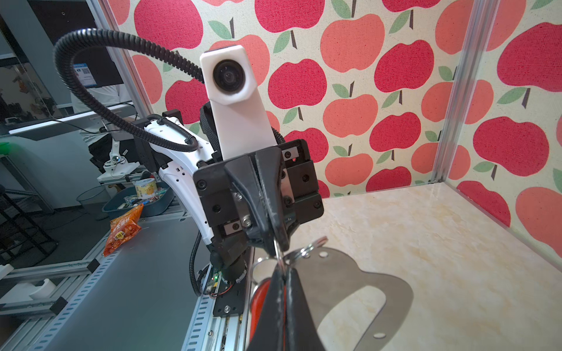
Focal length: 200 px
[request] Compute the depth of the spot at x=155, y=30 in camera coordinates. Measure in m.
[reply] 0.557
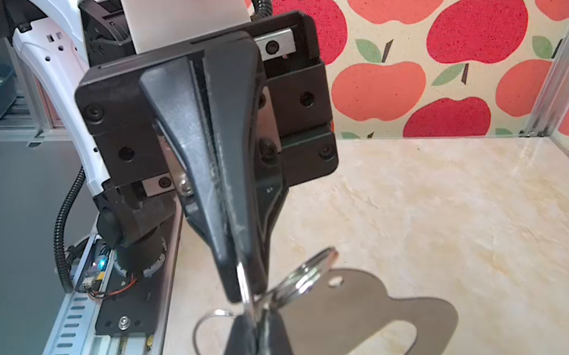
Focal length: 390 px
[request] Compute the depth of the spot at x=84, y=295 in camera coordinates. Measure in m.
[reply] 0.513
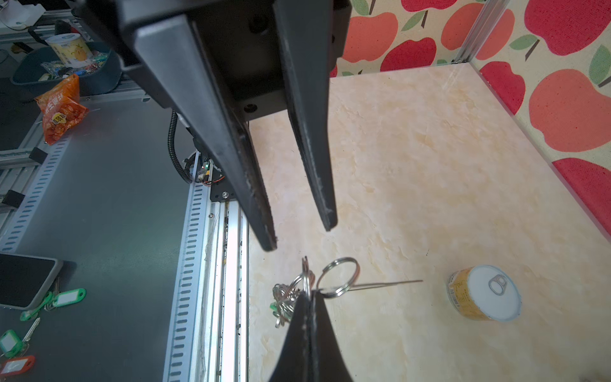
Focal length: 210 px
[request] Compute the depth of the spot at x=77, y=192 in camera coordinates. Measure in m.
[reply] 0.487
